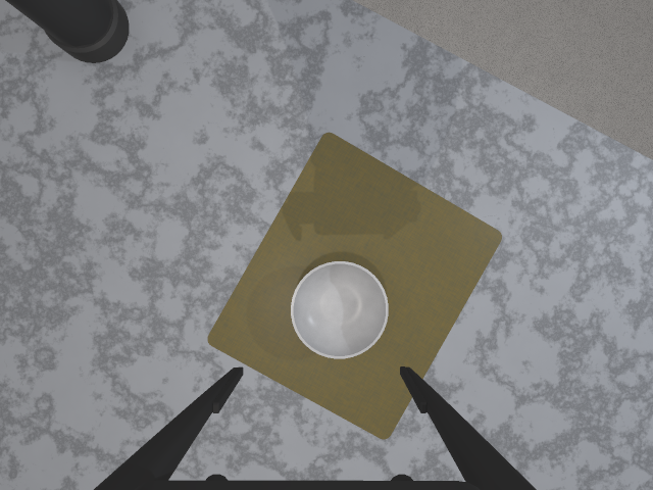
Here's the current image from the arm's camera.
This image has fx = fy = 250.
Operator: How far away from the viewer does the bowl at 339,309 sit? No need to be exact.
Robot: approximately 32 cm
Operator: Which is nearer to us in this shot, the spot at pixel 546,86 or the spot at pixel 107,102?
Robot: the spot at pixel 107,102
Operator: Where along the depth axis is the spot at pixel 285,32, counting from the camera? No need to be exact.
Robot: approximately 32 cm
Operator: From where this photo was taken, how far away is the spot at pixel 302,285? No need to be exact.
Robot: approximately 30 cm
Operator: Determine whether the spot at pixel 574,20 or the spot at pixel 320,439 is closer to the camera.
Robot: the spot at pixel 320,439
Operator: is the spot at pixel 122,127 closer than 20 cm to the camera
Robot: no
Operator: In the actual world, the spot at pixel 107,102 is how far from the bowl at 339,309? No need to be exact.
Robot: approximately 39 cm
